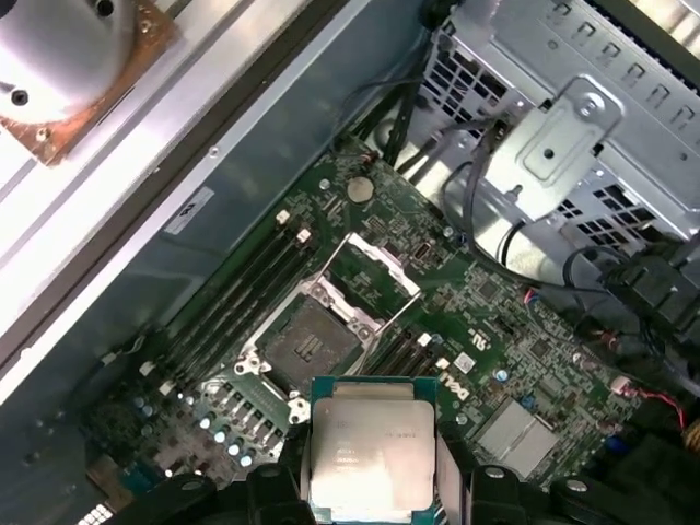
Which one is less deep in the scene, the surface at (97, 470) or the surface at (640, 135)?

surface at (640, 135)

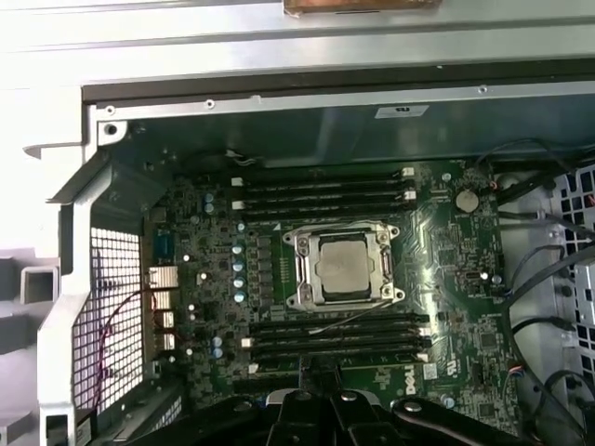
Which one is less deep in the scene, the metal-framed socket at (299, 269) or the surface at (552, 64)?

surface at (552, 64)

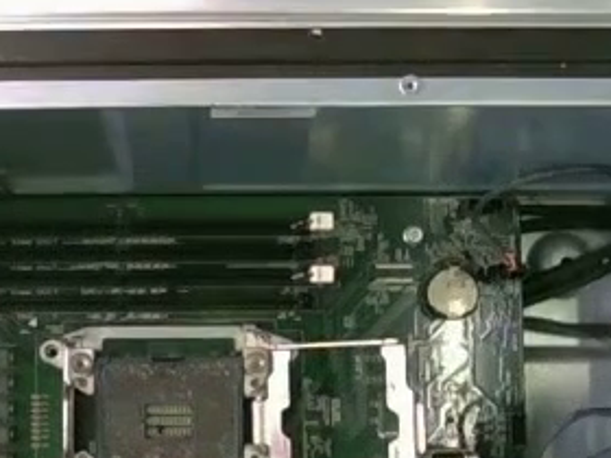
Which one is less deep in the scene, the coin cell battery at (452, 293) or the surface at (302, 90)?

surface at (302, 90)

